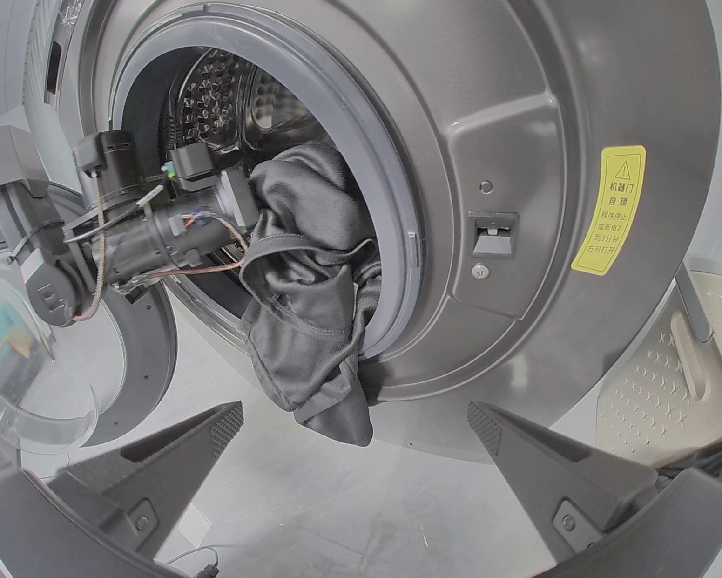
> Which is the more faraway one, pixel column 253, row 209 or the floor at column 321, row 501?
the floor at column 321, row 501
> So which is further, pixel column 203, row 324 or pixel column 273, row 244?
pixel column 203, row 324
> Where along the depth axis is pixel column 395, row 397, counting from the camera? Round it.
about 25 cm
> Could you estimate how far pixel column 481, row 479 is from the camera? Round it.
about 35 cm
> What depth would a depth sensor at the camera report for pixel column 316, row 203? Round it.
about 17 cm
